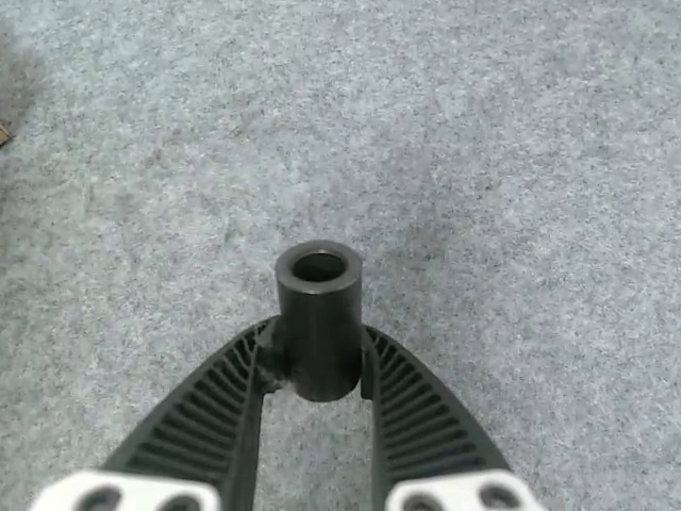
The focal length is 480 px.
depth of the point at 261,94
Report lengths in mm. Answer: I'd say 303 millimetres.
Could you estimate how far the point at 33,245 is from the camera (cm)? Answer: I'd say 26.4 centimetres.
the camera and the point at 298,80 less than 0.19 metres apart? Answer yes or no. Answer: no
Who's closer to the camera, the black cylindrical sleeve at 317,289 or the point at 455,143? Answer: I'd say the black cylindrical sleeve at 317,289.
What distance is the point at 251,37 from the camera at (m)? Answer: It's roughly 0.322 metres from the lens.
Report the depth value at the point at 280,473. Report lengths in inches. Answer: Roughly 8.6 inches from the viewpoint.
